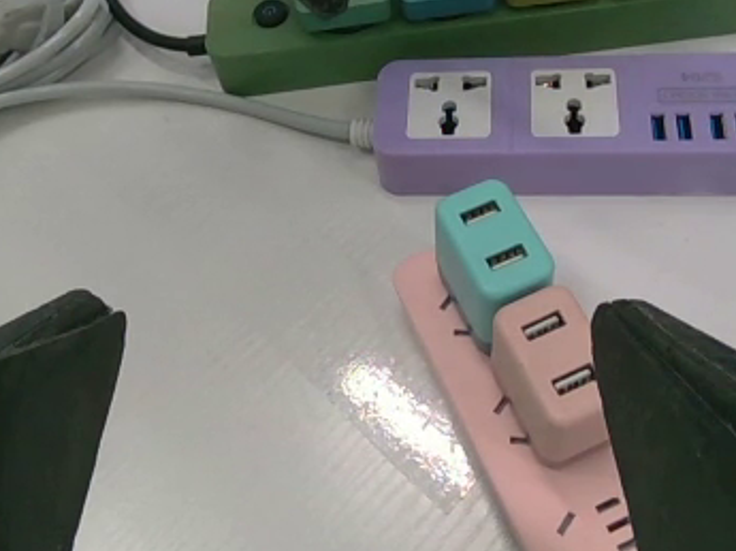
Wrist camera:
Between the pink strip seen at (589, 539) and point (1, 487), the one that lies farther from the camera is the pink strip seen at (589, 539).
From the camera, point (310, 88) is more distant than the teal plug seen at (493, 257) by 13.2 centimetres.
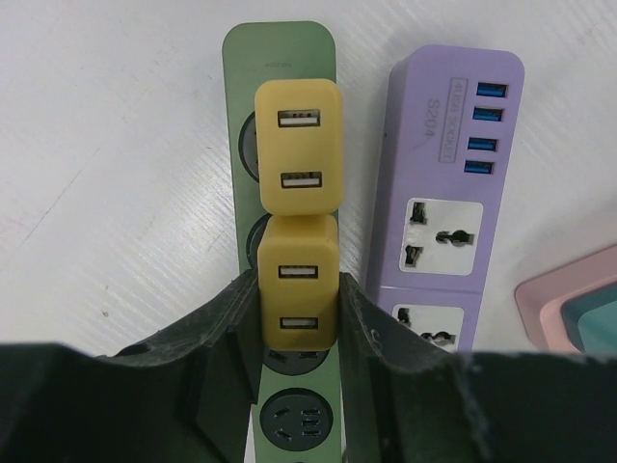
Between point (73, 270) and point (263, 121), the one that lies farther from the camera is point (73, 270).
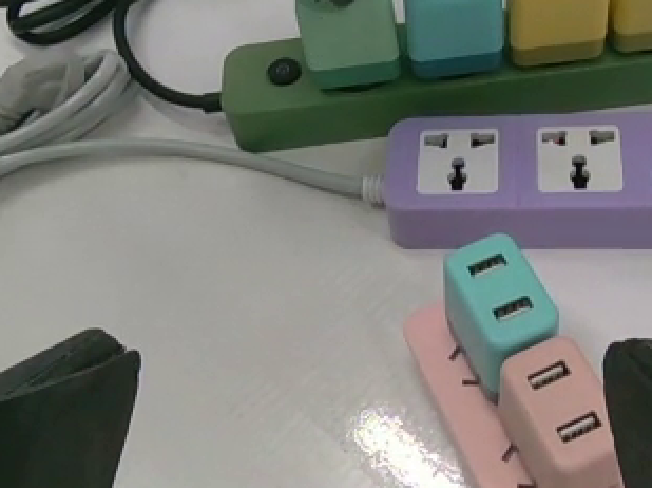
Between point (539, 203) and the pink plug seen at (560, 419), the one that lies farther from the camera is point (539, 203).
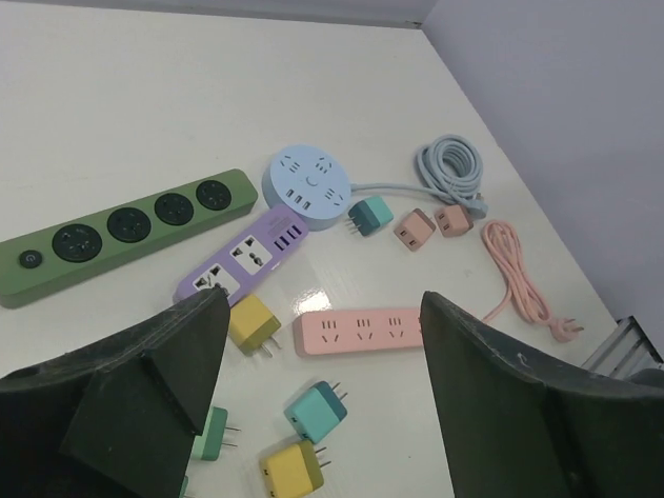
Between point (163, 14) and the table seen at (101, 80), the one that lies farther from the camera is point (163, 14).
